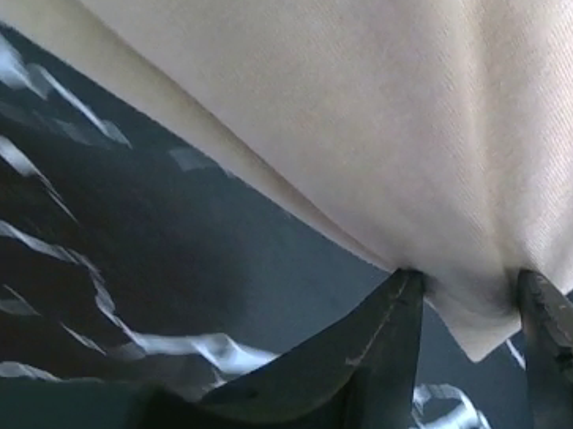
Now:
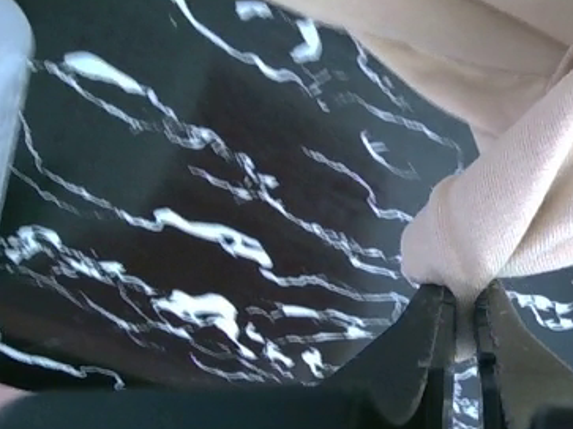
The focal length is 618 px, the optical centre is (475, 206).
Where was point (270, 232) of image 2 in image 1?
out of view
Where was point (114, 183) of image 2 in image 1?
out of view
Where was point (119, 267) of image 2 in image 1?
out of view
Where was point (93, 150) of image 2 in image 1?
out of view
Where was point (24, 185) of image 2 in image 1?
out of view
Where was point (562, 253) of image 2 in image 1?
moved
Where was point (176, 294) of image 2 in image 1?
out of view
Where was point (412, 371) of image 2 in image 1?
on the gripper
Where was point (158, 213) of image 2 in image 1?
out of view
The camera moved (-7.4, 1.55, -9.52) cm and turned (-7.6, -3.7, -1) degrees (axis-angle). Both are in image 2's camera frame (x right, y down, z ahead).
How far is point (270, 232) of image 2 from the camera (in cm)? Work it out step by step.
Match in image 1: out of view, so can't triangulate
Estimated depth ≈ 27.1 cm
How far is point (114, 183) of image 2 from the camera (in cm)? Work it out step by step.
Match in image 1: out of view, so can't triangulate
Estimated depth ≈ 25.3 cm
